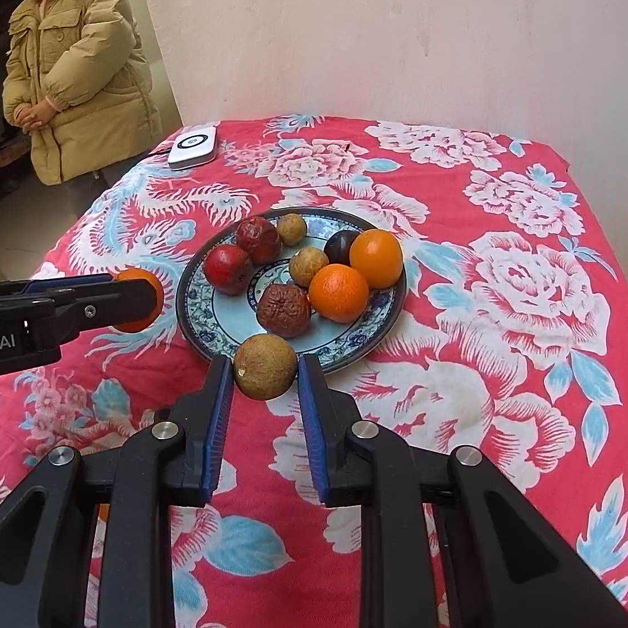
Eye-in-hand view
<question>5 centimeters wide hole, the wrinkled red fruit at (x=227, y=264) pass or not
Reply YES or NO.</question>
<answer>YES</answer>
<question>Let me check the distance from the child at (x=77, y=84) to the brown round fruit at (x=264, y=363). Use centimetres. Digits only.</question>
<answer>78.7</answer>
